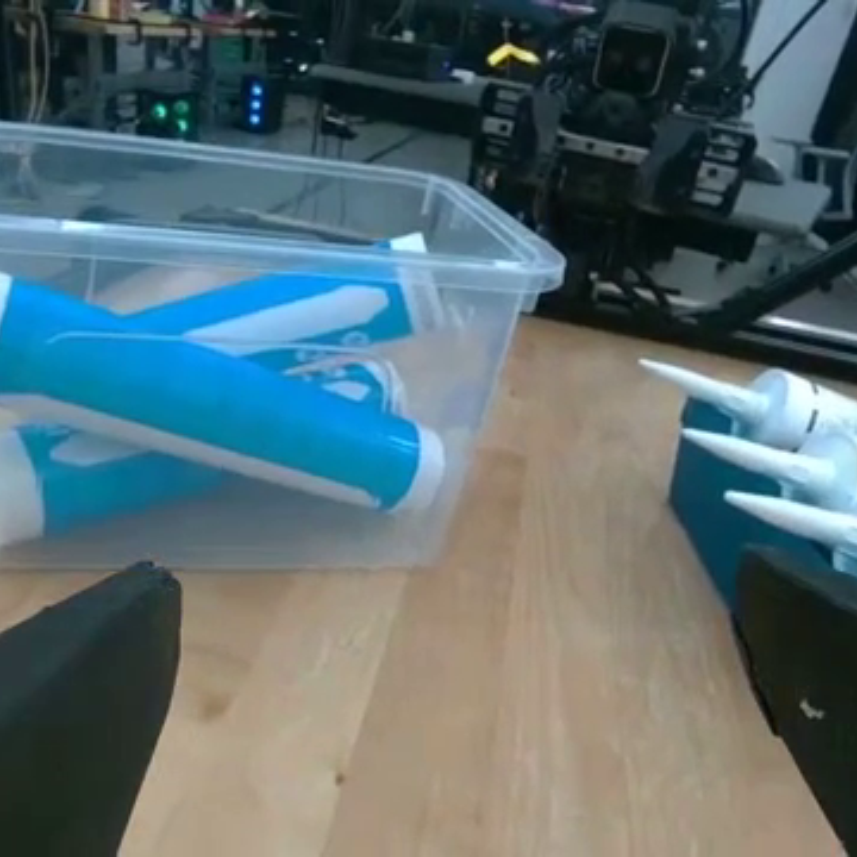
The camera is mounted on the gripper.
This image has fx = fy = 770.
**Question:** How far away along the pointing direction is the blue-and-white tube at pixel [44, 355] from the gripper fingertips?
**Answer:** About 160 millimetres

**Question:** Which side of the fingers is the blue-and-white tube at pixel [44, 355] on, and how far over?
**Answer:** Left 126 millimetres

